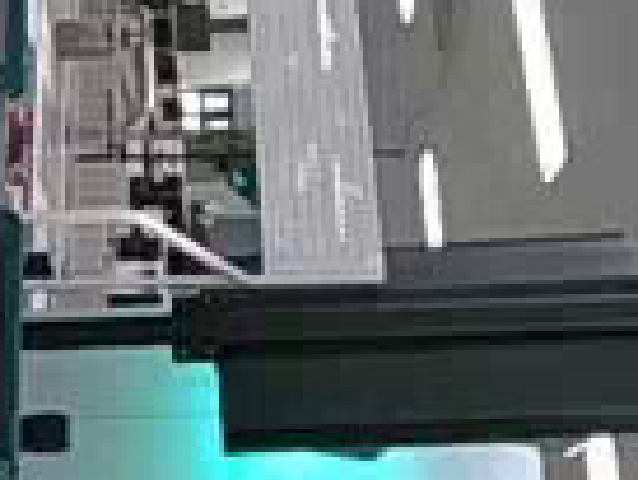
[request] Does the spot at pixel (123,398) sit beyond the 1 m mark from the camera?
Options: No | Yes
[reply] Yes
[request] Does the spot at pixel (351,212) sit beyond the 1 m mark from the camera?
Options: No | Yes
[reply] Yes
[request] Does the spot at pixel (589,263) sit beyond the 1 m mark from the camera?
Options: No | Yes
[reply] Yes
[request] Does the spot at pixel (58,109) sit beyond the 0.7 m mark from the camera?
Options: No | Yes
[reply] Yes
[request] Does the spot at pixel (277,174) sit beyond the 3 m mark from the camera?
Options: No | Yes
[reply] No
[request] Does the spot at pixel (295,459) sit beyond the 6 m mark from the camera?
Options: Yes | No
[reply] No
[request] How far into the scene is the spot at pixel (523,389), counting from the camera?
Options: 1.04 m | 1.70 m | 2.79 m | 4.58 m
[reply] 1.70 m
